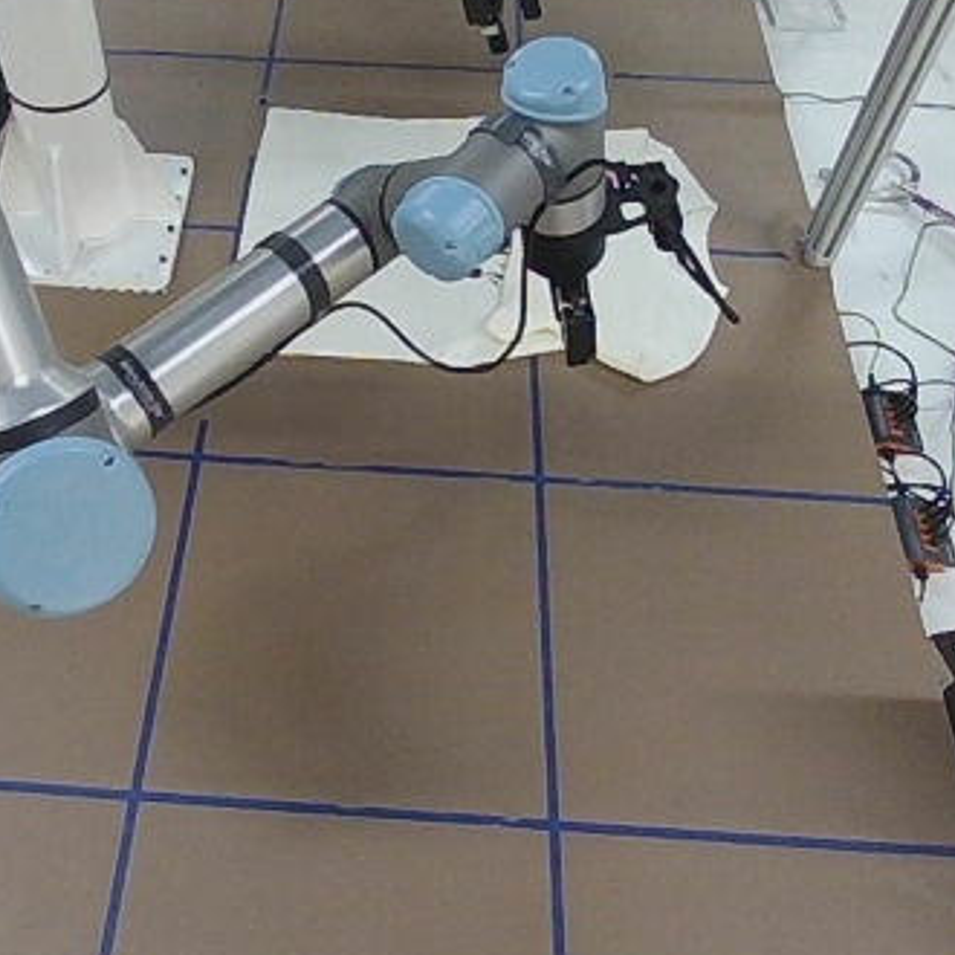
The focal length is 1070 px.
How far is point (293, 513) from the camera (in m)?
1.208
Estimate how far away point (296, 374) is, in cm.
132.2
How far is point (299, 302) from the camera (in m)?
0.868
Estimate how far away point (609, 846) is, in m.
0.995
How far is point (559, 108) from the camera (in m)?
0.779
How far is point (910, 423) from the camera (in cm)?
137.2
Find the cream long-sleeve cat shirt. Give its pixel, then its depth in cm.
(646, 302), 139.9 cm
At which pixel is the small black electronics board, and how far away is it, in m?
(892, 412), 1.375 m
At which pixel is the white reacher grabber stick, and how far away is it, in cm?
(901, 177), 170.8 cm
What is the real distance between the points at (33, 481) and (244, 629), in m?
0.523
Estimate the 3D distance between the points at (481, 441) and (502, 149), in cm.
52.1
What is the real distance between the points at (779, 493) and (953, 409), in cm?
39.7
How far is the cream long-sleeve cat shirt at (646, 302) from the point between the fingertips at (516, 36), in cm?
37.3
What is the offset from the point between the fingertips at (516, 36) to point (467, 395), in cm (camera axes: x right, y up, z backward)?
-5.4, -42.4, -3.7
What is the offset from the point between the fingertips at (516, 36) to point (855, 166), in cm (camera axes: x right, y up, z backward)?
41.7, -14.7, -2.8
